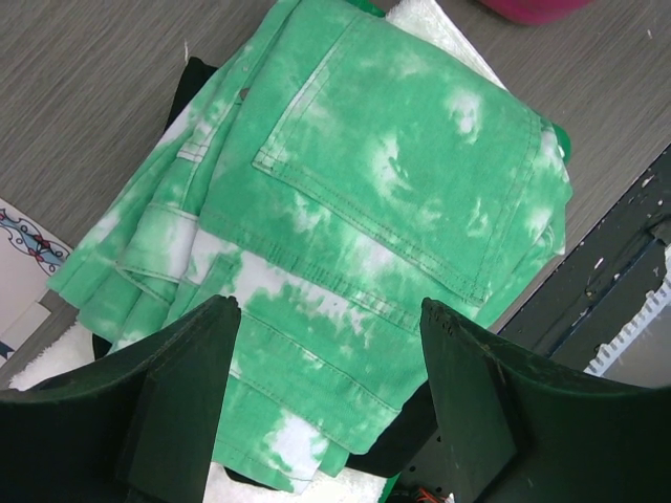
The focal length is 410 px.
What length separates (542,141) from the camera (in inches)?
10.06

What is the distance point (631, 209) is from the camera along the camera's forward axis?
1.342 feet

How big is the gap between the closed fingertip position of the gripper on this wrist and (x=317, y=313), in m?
0.101

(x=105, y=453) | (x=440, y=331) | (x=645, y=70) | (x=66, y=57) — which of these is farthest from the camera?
(x=645, y=70)

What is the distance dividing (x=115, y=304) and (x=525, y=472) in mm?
220

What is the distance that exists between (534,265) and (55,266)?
36.2cm

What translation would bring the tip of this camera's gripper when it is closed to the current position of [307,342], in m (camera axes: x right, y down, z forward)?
(-0.014, 0.036, 0.103)

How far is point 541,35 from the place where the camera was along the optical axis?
0.365 m

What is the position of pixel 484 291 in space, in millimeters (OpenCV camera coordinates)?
(91, 23, 252)

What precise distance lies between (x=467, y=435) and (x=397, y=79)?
20.4 cm

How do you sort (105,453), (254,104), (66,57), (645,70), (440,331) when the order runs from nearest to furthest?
(105,453) < (440,331) < (254,104) < (66,57) < (645,70)

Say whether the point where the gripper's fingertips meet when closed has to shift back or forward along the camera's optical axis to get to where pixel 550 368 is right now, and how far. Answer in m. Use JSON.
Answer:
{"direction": "back", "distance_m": 0.067}

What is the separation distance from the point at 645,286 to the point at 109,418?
20.01 inches

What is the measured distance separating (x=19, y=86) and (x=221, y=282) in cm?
23.3

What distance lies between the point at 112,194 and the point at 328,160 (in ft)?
0.644

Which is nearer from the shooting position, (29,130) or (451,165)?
(451,165)

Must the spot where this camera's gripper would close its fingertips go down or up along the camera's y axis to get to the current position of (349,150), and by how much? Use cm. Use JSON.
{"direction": "up", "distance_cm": 7.7}

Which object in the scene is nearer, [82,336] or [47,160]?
[82,336]

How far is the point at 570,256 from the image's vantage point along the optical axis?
406mm

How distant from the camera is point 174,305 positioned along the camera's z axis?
0.225 m

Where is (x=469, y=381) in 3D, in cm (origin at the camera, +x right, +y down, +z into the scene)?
(3.1, 3.0, 9.6)

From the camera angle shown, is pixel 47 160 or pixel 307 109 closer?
pixel 307 109

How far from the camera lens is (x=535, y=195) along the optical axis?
0.256 metres

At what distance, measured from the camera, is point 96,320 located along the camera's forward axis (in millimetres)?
228

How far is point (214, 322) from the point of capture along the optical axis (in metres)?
0.121

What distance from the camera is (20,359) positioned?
331 millimetres

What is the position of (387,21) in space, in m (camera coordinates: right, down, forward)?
(0.032, -0.145, 0.256)
